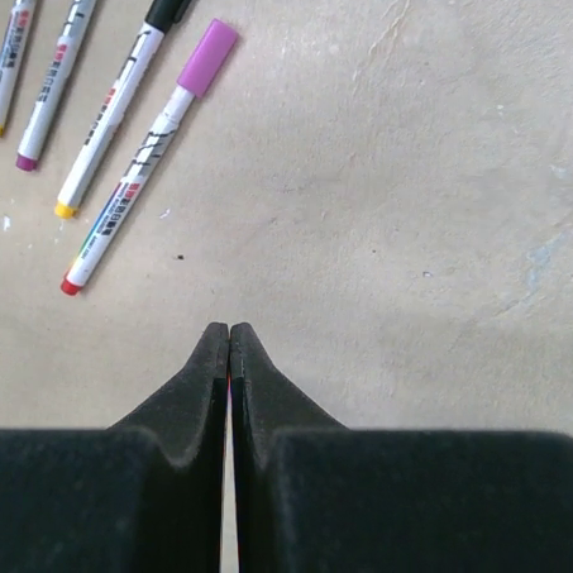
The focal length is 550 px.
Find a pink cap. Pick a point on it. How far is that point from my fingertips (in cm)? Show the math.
Where the fingertips would meet: pixel (229, 335), depth ≈ 15.0 cm
Pink cap: pixel (208, 58), depth ≈ 22.7 cm
Ahead = object depth − fingertip depth = 22.7 − 15.0 = 7.7 cm
Right of the fingertips ≈ -1.0 cm
Down from the fingertips ≈ -10.7 cm
Straight-line distance = √(ahead² + right² + down²) = √(7.7² + (-1.0)² + (-10.7)²) = 13.2 cm
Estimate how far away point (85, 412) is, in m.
0.28
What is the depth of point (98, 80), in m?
0.27
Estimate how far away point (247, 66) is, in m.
0.23
